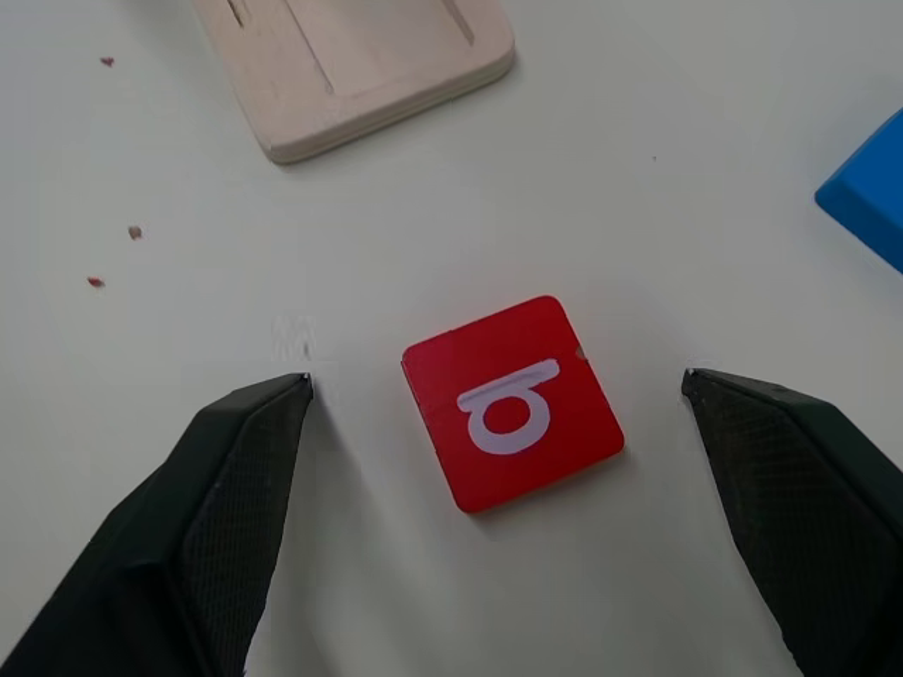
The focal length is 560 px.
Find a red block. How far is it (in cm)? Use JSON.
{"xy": [515, 412], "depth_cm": 9.2}
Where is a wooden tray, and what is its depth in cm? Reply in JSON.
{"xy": [325, 71], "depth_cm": 12.0}
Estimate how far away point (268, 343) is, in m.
0.11
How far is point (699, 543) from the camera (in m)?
0.10
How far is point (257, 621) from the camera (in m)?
0.08
